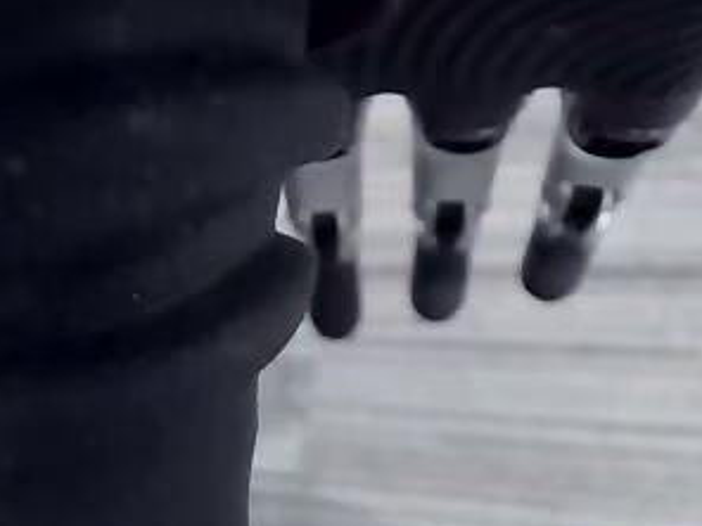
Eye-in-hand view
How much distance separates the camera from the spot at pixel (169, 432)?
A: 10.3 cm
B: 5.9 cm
B
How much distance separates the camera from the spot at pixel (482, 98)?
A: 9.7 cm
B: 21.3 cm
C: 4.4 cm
A
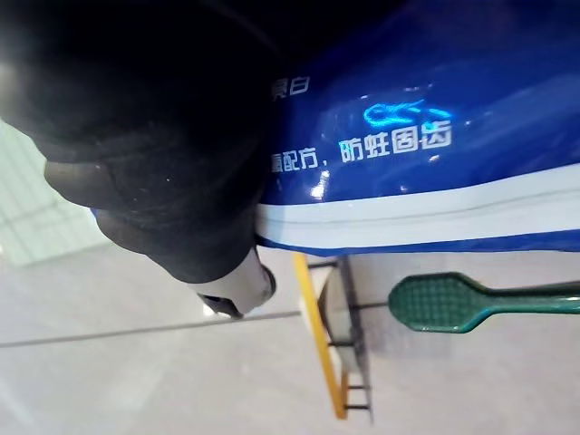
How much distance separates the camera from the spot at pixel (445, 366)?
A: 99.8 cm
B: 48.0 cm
B
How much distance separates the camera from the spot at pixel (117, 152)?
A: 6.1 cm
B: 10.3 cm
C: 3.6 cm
A
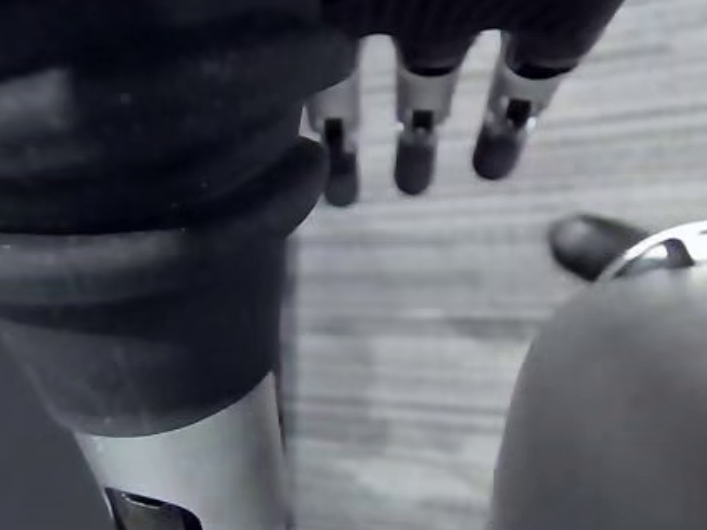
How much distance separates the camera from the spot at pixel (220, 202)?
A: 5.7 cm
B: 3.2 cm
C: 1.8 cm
A
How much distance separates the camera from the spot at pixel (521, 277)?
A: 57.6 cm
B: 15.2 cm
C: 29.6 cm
A
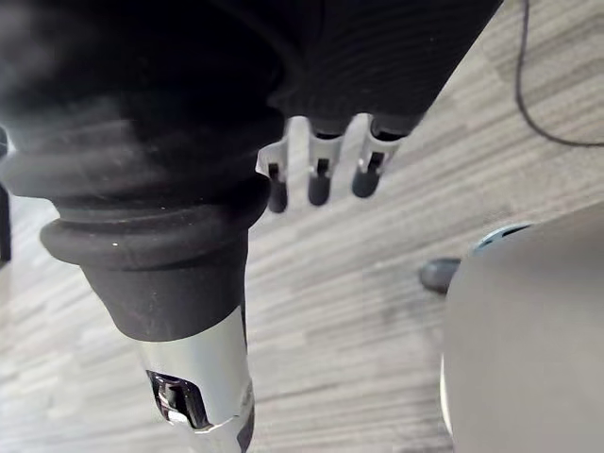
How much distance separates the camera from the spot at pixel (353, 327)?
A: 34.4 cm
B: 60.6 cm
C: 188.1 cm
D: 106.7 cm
B
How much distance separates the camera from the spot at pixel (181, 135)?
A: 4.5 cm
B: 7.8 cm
A
